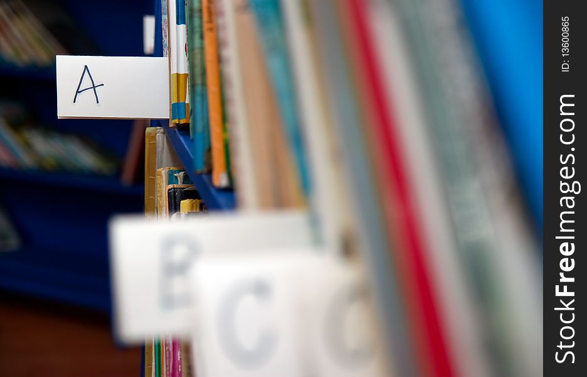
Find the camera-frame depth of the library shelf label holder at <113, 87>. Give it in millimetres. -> 743 millimetres
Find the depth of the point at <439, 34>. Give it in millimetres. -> 349 millimetres
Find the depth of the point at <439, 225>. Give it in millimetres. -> 346 millimetres
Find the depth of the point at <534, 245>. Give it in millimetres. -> 345 millimetres
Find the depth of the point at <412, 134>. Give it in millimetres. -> 352 millimetres
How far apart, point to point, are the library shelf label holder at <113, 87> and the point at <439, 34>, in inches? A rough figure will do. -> 17 inches
